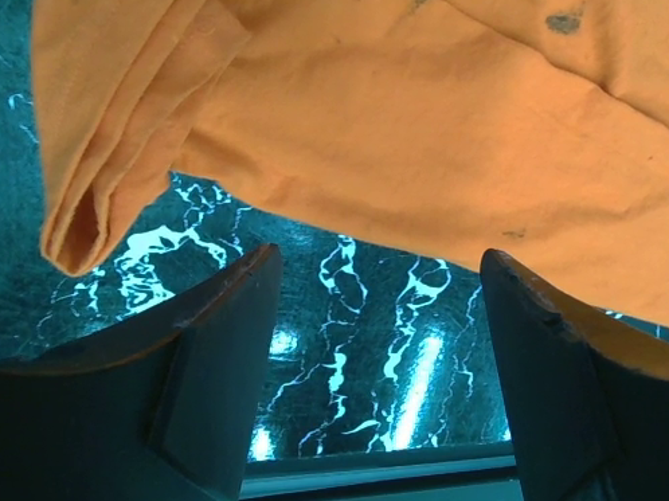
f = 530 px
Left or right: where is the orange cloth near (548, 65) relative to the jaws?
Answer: Right.
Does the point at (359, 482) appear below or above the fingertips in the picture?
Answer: Below.
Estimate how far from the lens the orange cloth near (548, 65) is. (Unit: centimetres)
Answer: 24.6 centimetres.
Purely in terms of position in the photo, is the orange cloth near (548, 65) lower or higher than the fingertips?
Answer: Higher.
